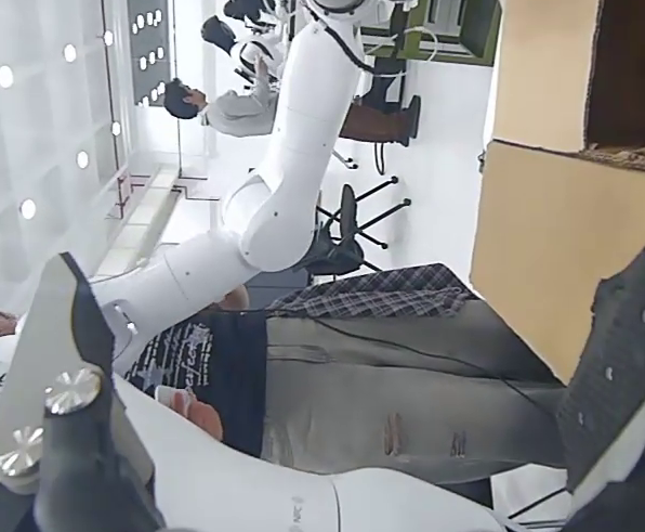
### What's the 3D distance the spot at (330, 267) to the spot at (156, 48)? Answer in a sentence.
It comes to 427 cm.

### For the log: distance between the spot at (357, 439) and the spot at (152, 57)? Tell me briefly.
Roughly 646 cm.

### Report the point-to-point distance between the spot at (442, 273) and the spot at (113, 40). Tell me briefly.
Just about 654 cm.

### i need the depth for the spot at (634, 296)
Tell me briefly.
Close to 9 cm.

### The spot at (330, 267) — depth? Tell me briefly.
364 cm, roughly.

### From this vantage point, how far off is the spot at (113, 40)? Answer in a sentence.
It's roughly 624 cm from the lens.

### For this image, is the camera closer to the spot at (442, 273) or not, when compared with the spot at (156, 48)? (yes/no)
Yes

